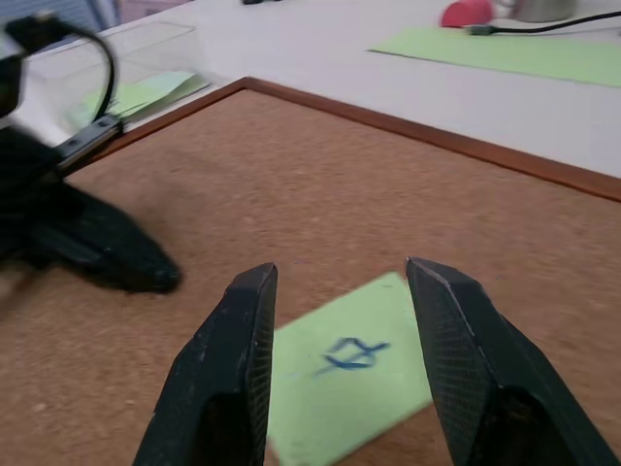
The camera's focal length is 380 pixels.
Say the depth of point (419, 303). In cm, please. I'd say 10.5 centimetres.
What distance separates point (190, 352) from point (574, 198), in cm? It comes to 20.0 centimetres.
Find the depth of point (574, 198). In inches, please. I'd say 7.4 inches.
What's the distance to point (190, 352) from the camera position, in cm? The depth is 6.7 centimetres.
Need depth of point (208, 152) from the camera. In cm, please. About 26.7 centimetres from the camera.
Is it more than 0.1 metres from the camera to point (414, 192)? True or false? true
